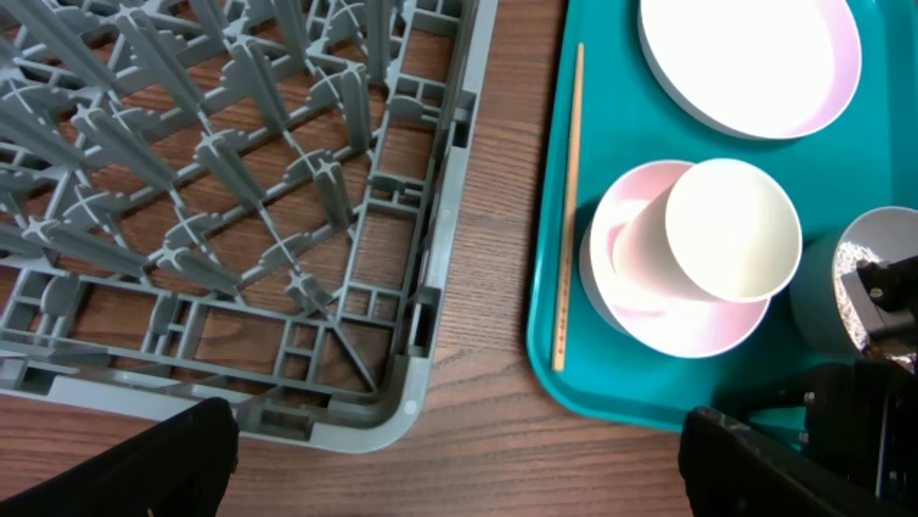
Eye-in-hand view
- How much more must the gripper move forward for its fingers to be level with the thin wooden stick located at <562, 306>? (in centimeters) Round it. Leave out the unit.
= 19
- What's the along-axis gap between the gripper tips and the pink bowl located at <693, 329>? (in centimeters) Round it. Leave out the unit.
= 16
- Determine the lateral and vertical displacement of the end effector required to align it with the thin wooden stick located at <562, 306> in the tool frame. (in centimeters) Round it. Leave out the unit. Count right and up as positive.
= 7, -9
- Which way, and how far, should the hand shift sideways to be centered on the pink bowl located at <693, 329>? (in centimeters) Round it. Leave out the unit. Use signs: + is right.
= 14
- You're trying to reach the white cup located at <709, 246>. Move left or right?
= right
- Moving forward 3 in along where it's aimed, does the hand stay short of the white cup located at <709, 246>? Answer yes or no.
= Yes
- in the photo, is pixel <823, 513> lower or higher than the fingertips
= Lower
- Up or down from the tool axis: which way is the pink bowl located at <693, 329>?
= down
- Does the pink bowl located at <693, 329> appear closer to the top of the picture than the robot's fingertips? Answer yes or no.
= Yes
